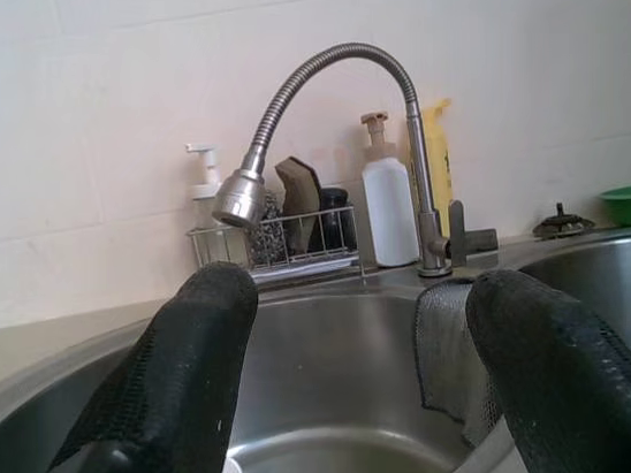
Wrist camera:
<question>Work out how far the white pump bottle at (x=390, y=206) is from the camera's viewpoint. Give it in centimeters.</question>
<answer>57.3 cm</answer>
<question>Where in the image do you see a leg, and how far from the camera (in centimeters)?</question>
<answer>I can't tell, because I don't see any leg.</answer>
